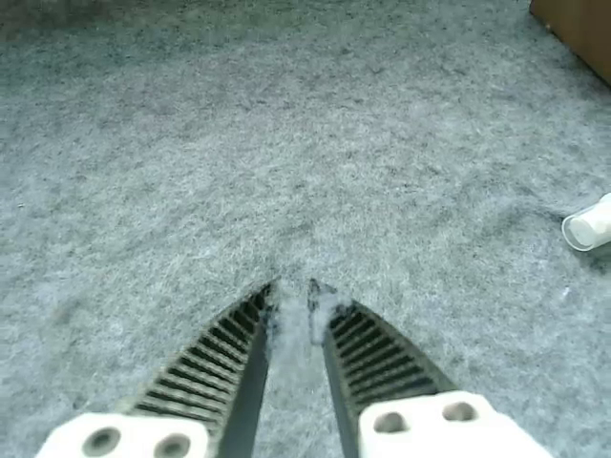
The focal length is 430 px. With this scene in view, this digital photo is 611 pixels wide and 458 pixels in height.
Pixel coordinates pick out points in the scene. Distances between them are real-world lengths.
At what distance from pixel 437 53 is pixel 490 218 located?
5.08 inches

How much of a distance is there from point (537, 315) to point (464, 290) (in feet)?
0.103

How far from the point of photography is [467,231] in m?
0.210

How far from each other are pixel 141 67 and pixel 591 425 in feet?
0.985

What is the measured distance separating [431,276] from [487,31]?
19.7cm

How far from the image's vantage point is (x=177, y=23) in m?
0.301

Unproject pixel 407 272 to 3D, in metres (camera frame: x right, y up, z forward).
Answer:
(0.046, -0.020, 0.198)

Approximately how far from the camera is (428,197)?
0.723 feet

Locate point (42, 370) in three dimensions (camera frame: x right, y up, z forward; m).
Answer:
(-0.107, -0.057, 0.175)

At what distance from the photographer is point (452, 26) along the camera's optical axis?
0.980 feet

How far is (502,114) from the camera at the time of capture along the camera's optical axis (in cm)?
25.3

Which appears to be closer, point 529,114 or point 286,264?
point 286,264

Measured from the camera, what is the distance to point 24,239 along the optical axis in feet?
0.682

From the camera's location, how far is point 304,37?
292mm

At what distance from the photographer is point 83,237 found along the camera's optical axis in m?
0.208

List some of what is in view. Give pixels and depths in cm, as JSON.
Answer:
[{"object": "cardboard box", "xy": [577, 29], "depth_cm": 27.4}]

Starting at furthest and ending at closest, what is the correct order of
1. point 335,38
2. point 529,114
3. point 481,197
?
point 335,38, point 529,114, point 481,197

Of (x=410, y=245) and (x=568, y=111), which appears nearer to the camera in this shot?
(x=410, y=245)
